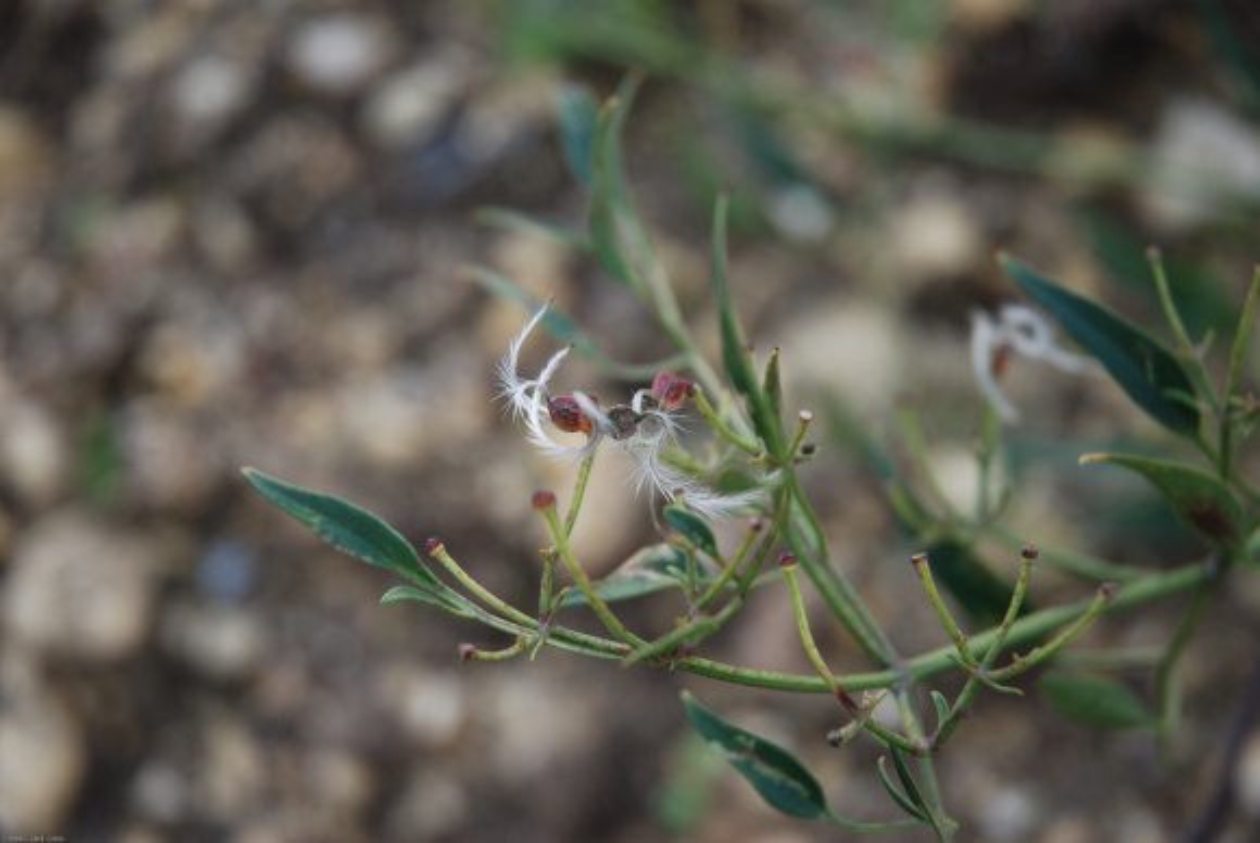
| real length of the white feathery flower at (x=611, y=426) | 1.6 inches. |
| distance camera to the white feathery flower at (x=611, y=426) | 13.1 inches. |
| the green leaf at (x=344, y=526) end-to-end length | 1.3 inches. |
| depth at the green leaf at (x=344, y=526) | 13.9 inches. |
